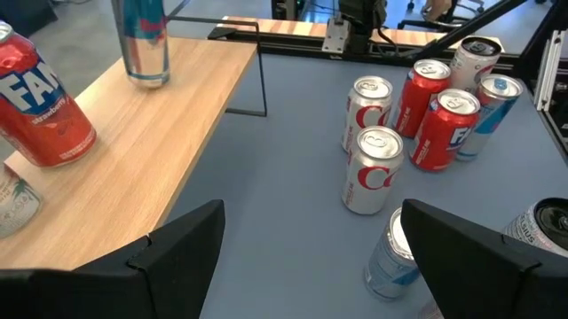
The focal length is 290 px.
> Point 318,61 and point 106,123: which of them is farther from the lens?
Point 318,61
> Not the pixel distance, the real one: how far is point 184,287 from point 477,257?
Around 74 millimeters
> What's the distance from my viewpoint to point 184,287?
Around 74 millimeters
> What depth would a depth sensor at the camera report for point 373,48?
Around 700 millimeters
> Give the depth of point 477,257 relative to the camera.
Around 70 millimeters
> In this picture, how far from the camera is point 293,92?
Around 623 millimeters
